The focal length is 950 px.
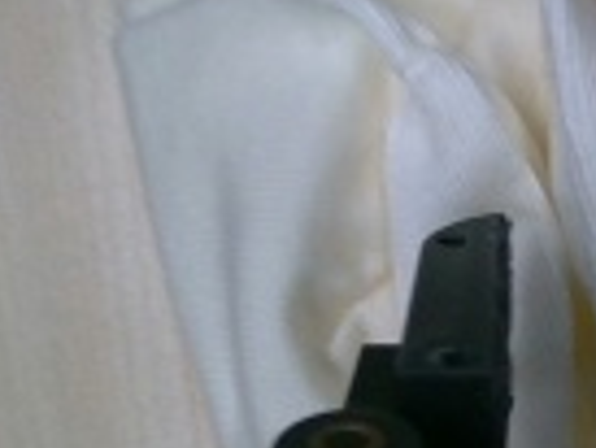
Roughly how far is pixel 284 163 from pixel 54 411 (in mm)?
81

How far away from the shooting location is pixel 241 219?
0.106 m

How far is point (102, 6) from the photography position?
0.562 ft

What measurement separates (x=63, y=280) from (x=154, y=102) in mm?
64

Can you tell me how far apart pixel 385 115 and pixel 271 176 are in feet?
0.046

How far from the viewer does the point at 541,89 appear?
0.096 metres

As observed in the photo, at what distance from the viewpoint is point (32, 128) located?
0.172 meters

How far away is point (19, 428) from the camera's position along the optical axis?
0.547 feet

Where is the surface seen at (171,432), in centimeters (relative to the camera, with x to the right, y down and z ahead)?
(-1.9, 3.3, 15.9)

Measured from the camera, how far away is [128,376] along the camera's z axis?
162 millimetres

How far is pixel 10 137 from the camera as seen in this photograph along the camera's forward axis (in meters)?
0.173

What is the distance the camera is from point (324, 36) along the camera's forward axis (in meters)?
0.102

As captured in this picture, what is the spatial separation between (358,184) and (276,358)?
0.021 metres

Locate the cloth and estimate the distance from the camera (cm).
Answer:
(271,137), 10.4 cm

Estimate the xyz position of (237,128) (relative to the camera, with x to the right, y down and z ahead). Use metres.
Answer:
(-0.006, -0.010, 0.106)
